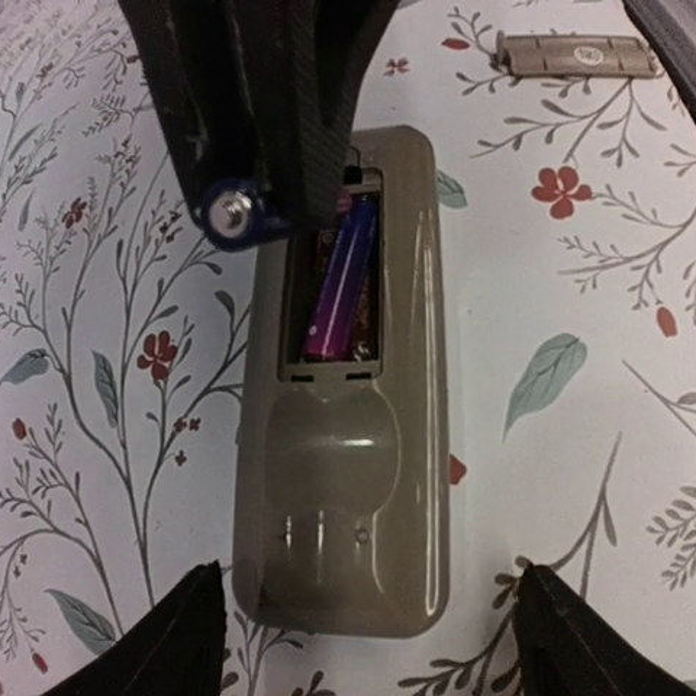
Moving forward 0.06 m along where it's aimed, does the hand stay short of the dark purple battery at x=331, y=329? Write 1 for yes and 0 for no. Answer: 0
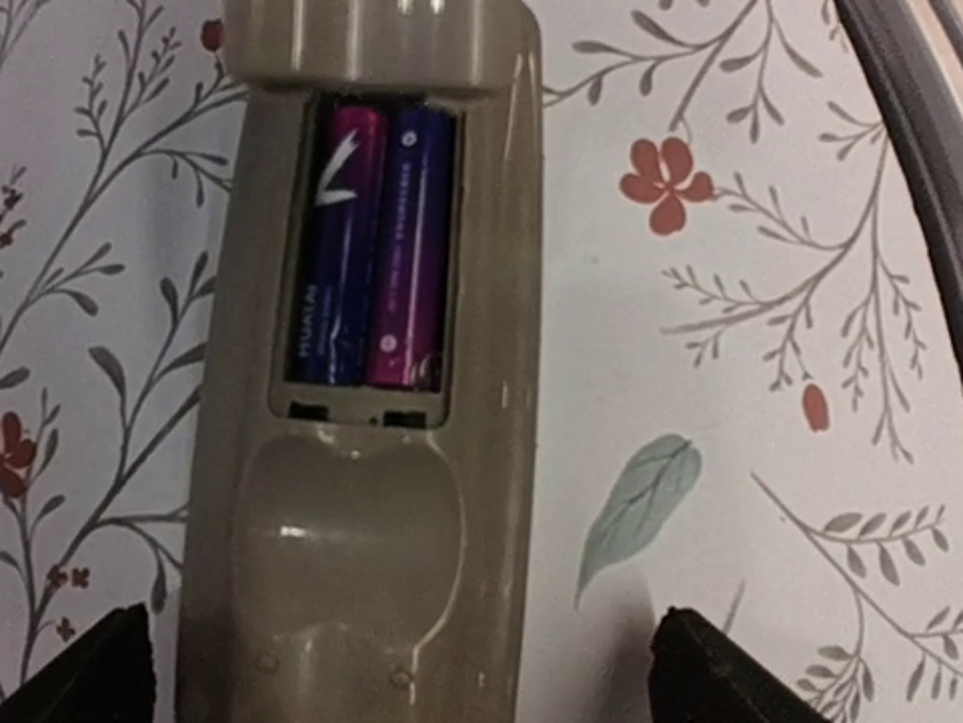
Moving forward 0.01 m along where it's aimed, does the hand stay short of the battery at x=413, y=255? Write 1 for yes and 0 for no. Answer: 1
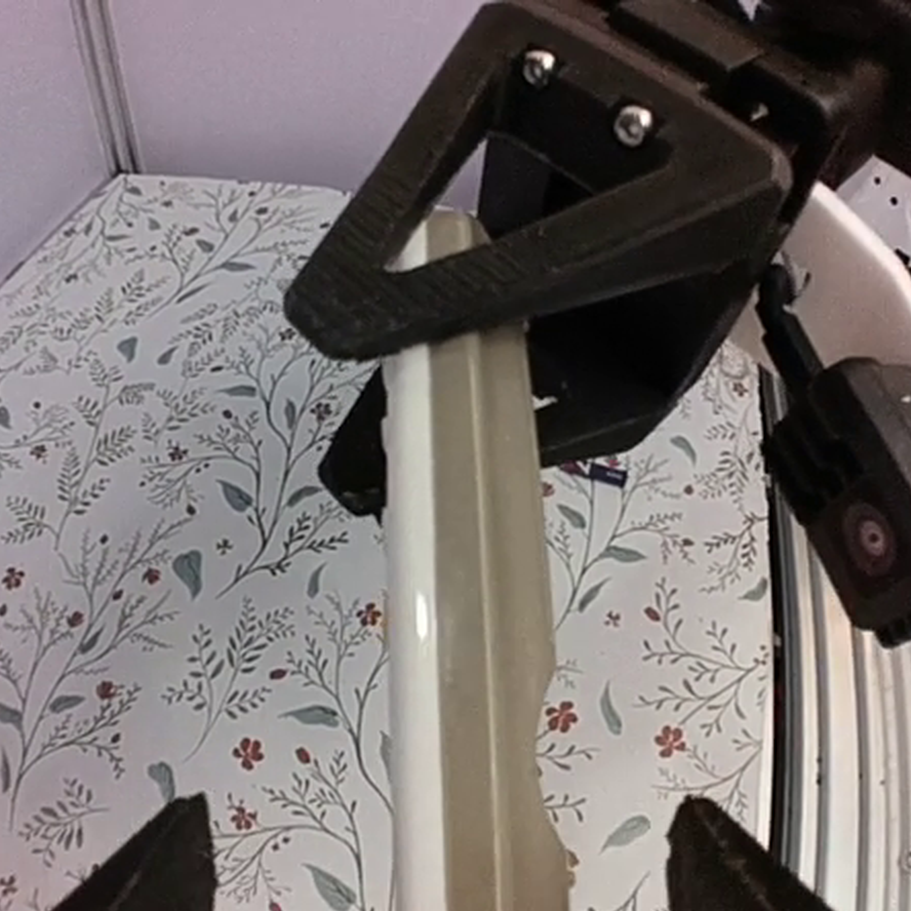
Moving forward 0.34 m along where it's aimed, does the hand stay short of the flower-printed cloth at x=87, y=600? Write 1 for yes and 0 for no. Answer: 0
